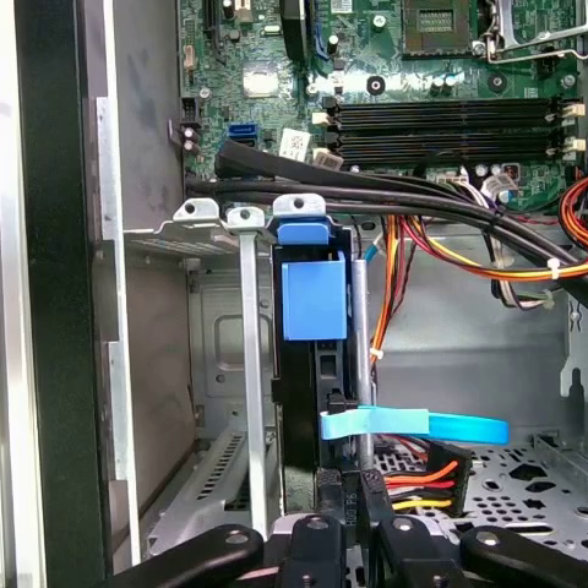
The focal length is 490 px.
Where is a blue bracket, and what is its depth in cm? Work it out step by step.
Location: (366, 419)
Edge pixels: (320, 421), (507, 427)
Apparent size = √((507 - 320)² + (427 - 421)²) = 187 px
True size ≈ 6.4 cm
Distance from the camera = focal length × true size / apparent size = 490 × 6.4 / 187 = 16.8 cm
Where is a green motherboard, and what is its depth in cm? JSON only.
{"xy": [239, 76], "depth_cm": 29.7}
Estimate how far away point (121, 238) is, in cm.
15.2
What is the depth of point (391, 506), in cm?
12.8
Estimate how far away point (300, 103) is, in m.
0.297
